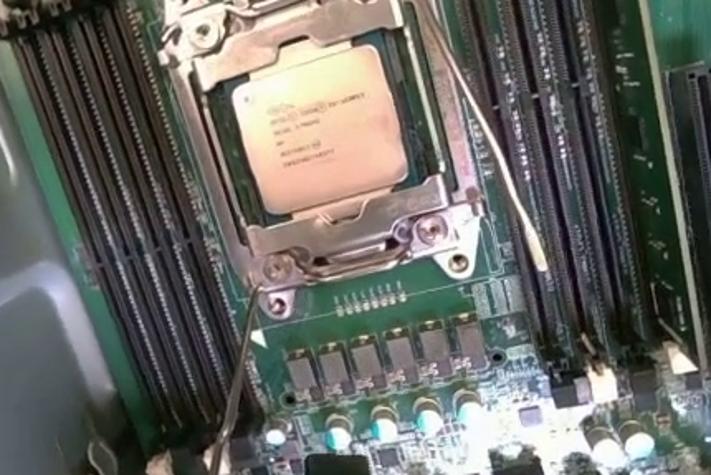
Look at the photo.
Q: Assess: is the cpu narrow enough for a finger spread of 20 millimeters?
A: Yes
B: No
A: B: No
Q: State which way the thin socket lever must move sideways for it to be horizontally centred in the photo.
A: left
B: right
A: A: left
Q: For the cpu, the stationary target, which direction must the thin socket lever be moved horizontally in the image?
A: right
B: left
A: B: left
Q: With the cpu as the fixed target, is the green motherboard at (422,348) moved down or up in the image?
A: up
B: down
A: A: up
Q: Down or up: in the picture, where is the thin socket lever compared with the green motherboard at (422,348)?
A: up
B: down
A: A: up
